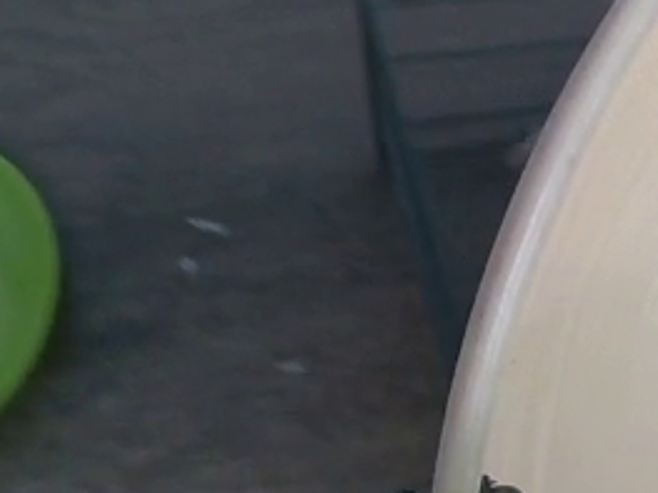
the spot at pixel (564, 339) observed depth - 10 cm.
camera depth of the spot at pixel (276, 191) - 42 cm.
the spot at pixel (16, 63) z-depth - 45 cm.
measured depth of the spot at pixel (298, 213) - 42 cm.
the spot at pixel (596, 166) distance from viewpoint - 10 cm.
